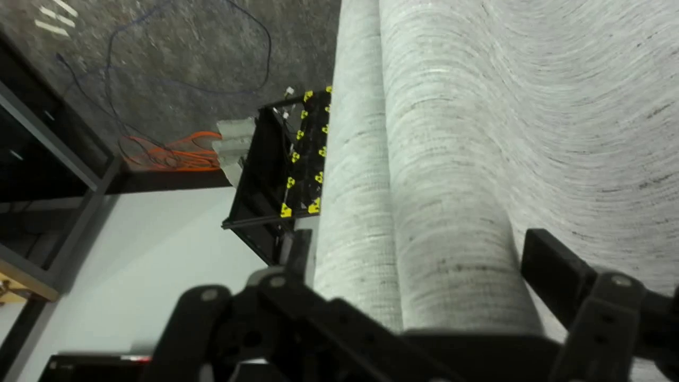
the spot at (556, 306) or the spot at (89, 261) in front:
spot at (556, 306)
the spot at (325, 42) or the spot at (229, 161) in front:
spot at (325, 42)
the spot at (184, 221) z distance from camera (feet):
6.0
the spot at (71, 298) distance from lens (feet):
5.5
